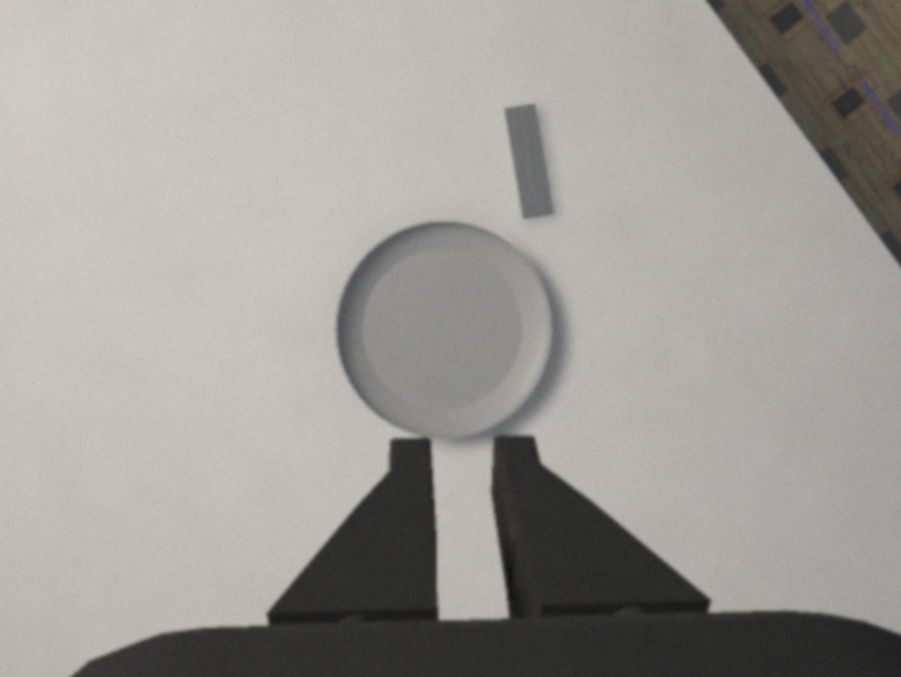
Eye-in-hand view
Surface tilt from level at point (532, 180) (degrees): 0°
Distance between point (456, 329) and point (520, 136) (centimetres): 12.6 cm
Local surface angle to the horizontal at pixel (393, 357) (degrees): 0°
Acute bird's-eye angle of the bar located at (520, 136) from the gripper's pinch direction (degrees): 82°
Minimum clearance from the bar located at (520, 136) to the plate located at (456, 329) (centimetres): 2.0 cm
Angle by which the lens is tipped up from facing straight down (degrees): 7°
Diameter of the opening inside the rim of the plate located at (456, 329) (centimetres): 13.0 cm
